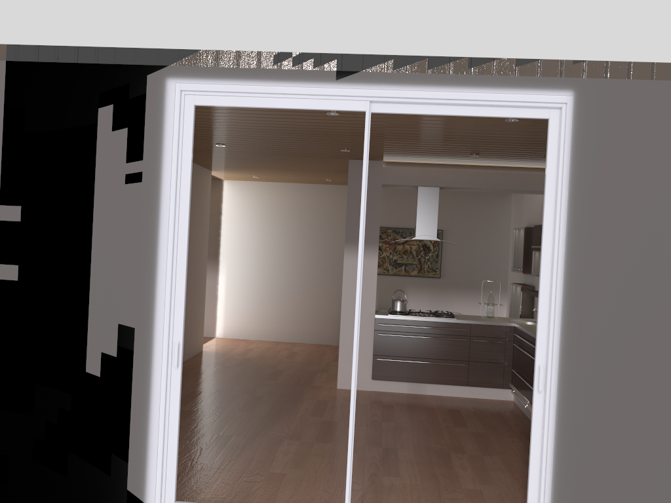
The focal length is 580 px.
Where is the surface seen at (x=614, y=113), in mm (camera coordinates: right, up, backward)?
(1567, 773, -3258)

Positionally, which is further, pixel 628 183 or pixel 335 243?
pixel 335 243

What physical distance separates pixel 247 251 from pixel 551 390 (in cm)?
719

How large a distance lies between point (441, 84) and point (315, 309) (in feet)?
22.4

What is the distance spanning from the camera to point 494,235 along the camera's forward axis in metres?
9.59

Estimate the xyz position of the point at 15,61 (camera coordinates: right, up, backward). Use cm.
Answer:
(-194, 115, -352)

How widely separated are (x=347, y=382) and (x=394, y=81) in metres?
4.32

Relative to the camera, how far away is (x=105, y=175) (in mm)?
3480

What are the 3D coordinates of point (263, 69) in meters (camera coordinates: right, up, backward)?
(-0.42, 1.07, -3.41)

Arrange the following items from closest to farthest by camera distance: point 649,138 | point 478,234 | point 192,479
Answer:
1. point 649,138
2. point 192,479
3. point 478,234

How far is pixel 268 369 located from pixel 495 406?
2959 millimetres

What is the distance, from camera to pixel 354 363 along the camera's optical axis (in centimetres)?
341

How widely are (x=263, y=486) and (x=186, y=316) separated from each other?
4248 millimetres

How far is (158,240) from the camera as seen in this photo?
11.3ft

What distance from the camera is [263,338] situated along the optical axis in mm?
9891

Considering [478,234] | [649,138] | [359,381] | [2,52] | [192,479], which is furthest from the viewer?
[478,234]

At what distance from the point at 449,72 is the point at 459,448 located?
322 cm

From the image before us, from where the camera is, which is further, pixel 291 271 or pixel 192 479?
pixel 291 271

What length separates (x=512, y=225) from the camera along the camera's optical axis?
9485 mm

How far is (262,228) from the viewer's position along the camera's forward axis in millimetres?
9876

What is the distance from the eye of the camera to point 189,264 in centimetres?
788

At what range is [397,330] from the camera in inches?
264
